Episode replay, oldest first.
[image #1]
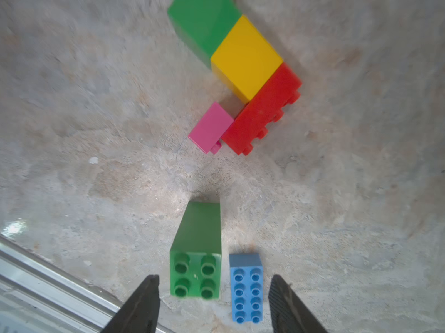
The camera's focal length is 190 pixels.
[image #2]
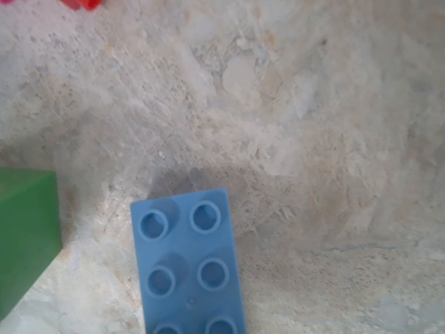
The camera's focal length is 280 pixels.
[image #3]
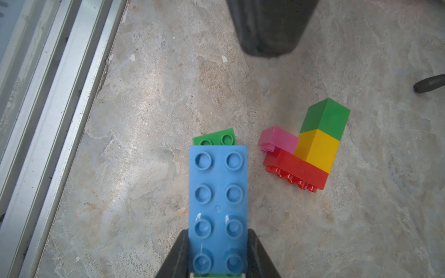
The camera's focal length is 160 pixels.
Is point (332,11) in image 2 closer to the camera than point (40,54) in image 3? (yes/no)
yes
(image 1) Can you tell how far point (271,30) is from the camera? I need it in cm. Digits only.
16.0
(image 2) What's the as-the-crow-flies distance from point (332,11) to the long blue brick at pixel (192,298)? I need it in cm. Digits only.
9.7
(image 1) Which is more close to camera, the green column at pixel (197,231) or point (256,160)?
green column at pixel (197,231)
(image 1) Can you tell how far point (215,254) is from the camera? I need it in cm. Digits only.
11.2
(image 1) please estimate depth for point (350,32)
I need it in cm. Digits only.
16.1
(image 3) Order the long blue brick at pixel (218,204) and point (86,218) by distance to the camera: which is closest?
long blue brick at pixel (218,204)
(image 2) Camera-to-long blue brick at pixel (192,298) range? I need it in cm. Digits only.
8.0
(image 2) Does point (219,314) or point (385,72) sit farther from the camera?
point (385,72)
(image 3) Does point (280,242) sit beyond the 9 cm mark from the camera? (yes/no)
yes
